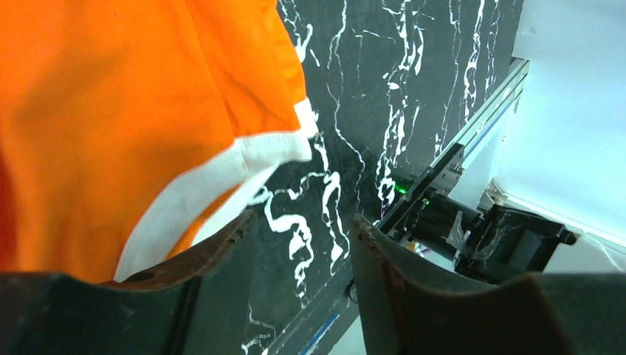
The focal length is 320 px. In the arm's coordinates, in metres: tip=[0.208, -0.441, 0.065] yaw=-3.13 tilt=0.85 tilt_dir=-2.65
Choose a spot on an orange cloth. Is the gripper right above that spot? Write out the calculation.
Orange cloth: pixel (142, 80)
Spot straight below the gripper: (258, 191)
Gap right in the picture ≈ -0.045 m
Gap up in the picture ≈ 0.066 m
Picture right, in the arm's axes = (cos(yaw), sin(yaw)) = (cos(-3.13), sin(-3.13)) = (-1.000, -0.012)
Picture up, in the arm's axes = (-sin(yaw), cos(yaw)) = (0.012, -1.000)
Move = gap right * picture right + gap up * picture up = -0.045 * (-1.000, -0.012) + 0.066 * (0.012, -1.000) = (0.046, -0.065) m
New position = tip + move = (0.208, -0.441) + (0.046, -0.065) = (0.254, -0.506) m
Distance to move = sqrt(0.046^2 + (-0.065)^2) = 0.080 m
Lined up (within 0.02 m)? 0.080 >= 0.02, so no
